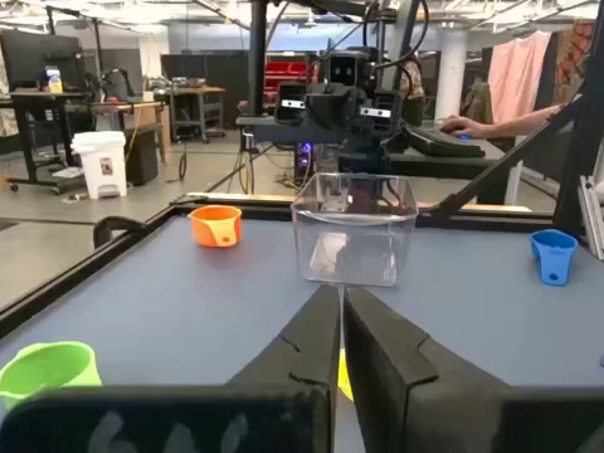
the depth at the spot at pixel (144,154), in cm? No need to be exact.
Approximately 431 cm.
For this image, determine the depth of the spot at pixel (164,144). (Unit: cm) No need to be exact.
Approximately 501 cm.
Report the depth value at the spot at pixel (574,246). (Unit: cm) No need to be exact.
Approximately 57 cm.
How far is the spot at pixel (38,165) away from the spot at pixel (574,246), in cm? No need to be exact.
Approximately 471 cm.
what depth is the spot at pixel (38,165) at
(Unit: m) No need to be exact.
Approximately 4.10 m.
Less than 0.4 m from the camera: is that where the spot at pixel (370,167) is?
No.
